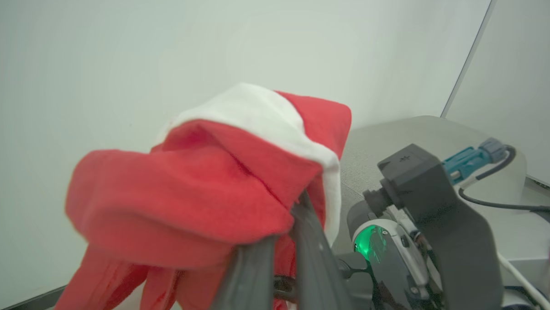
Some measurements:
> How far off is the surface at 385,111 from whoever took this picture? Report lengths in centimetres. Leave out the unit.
102.8
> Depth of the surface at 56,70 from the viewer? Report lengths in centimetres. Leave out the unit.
34.9
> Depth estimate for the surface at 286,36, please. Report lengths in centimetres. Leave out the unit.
56.5
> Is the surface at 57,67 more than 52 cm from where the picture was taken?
no
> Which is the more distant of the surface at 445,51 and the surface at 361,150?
surface at 445,51
